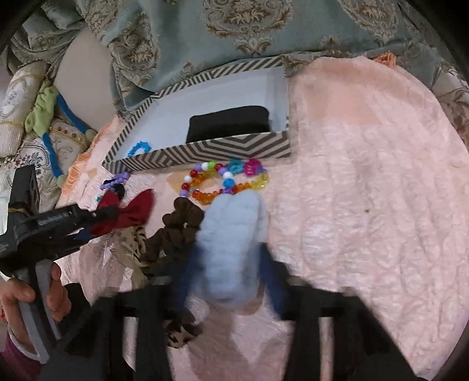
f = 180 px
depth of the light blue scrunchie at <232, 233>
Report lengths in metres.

0.110 metres.

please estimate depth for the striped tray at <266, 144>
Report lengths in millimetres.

162 millimetres.

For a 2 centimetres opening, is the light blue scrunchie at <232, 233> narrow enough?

No.

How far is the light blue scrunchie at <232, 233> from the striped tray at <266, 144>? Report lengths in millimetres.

96 millimetres.

